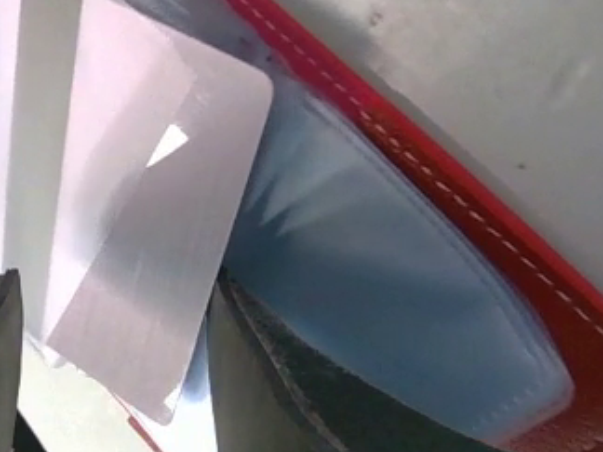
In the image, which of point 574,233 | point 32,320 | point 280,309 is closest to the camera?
point 574,233

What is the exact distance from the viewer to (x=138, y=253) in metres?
0.14

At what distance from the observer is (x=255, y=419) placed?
0.327ft

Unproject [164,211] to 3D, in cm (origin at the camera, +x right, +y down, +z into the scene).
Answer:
(-2.4, -0.3, 13.6)

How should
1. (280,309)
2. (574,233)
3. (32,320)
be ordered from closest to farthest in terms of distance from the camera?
1. (574,233)
2. (280,309)
3. (32,320)

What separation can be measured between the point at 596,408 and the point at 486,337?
17 mm

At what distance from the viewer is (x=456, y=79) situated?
118mm

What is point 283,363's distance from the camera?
0.10 m

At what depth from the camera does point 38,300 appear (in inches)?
6.38

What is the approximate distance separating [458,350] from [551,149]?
0.03 meters

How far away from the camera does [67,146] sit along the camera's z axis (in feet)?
0.45

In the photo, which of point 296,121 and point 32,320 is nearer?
point 296,121

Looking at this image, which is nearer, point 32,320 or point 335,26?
point 335,26

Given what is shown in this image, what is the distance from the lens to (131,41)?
0.12m

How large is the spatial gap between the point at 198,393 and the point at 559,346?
0.232 feet

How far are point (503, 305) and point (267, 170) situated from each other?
3.9 cm

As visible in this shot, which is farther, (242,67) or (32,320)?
(32,320)

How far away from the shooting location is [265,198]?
0.13 meters

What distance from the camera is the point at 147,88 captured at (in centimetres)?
12.5

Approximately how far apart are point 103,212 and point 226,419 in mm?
44

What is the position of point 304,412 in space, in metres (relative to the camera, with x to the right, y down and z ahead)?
(0.000, 0.020, 0.088)

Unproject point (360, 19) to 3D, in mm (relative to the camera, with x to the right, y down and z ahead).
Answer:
(8, -30, 122)
